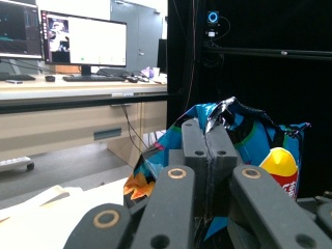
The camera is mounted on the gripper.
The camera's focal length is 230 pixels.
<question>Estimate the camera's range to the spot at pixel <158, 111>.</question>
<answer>around 1.87 m</answer>
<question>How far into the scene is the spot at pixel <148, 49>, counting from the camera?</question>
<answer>around 4.36 m</answer>
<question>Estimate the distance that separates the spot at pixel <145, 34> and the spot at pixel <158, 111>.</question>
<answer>around 2.86 m</answer>
